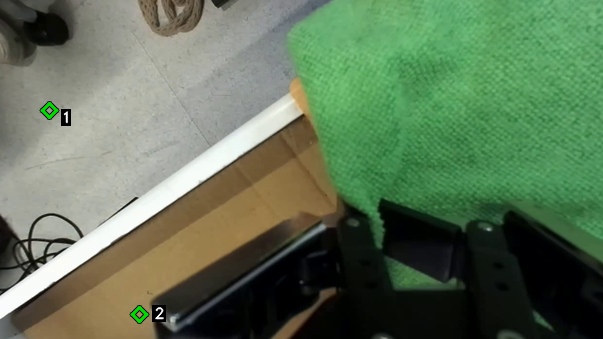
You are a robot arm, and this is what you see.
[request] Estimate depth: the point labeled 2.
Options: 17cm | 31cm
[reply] 31cm
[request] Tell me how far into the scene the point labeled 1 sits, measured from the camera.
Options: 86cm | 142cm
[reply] 86cm
